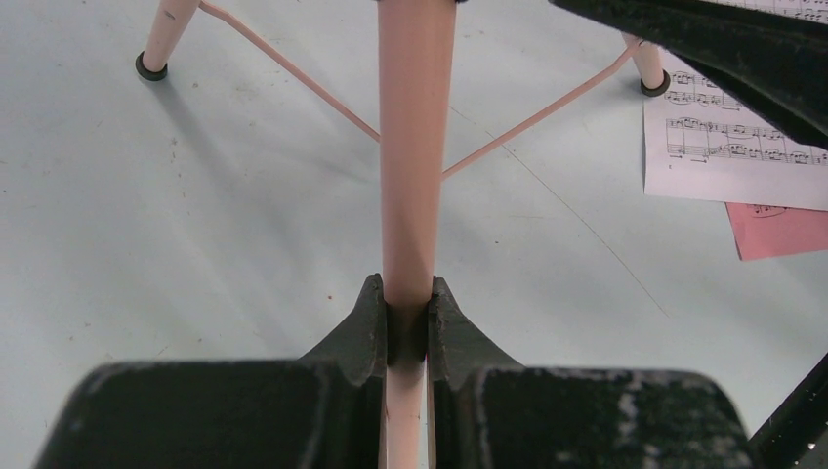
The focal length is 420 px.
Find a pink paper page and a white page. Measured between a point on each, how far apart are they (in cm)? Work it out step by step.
Pink paper page: pixel (774, 230), depth ≈ 31.3 cm
White page: pixel (723, 158), depth ≈ 32.1 cm
Gap across the image ≈ 6.4 cm
Depth gap = 32.1 - 31.3 = 0.8 cm
Total distance = √(gap across the image² + depth gap²) = √(6.4² + 0.8²) = 6.4 cm
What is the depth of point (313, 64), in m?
0.324
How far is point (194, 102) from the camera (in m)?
0.315
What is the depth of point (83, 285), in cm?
28.8
